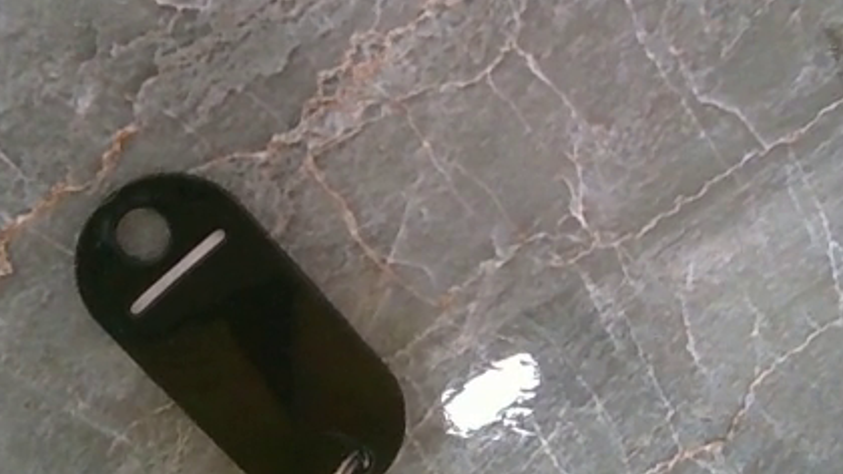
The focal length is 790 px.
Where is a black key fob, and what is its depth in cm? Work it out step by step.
Position in the image: (217, 314)
Edge pixels: (178, 400), (305, 278)
Apparent size = sqrt((305 - 178)^2 + (400 - 278)^2) = 176 px
Actual size: about 2.2 cm
Depth = focal length * actual size / apparent size = 790 * 2.2 / 176 = 9.9 cm
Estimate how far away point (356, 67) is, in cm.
9.5
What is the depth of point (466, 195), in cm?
10.0
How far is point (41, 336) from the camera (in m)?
0.094
